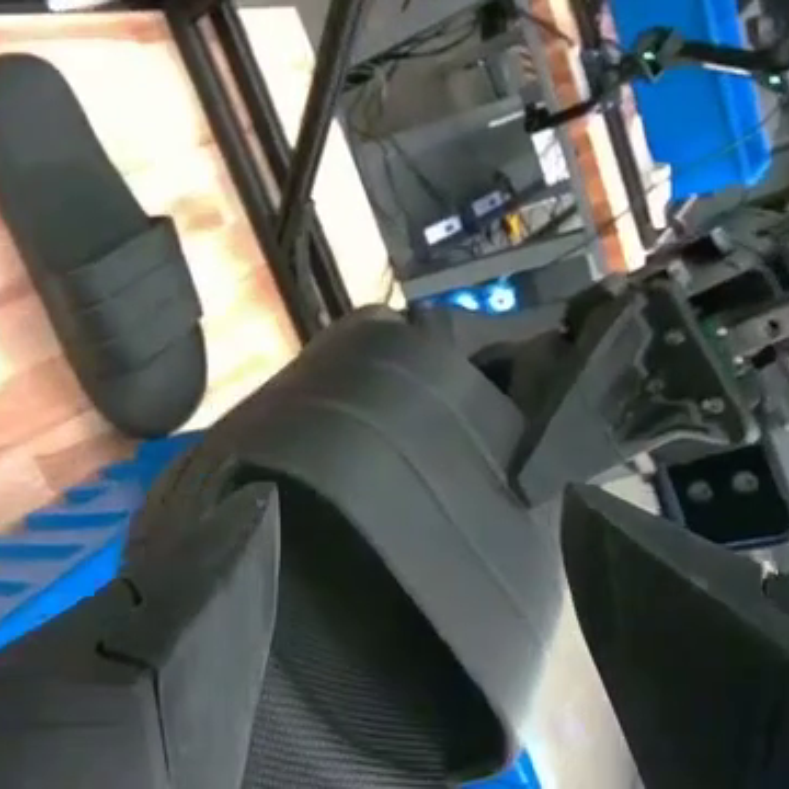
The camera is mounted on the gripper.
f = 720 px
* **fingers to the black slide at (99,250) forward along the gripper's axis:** 14.7 in
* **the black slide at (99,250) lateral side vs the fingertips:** Left
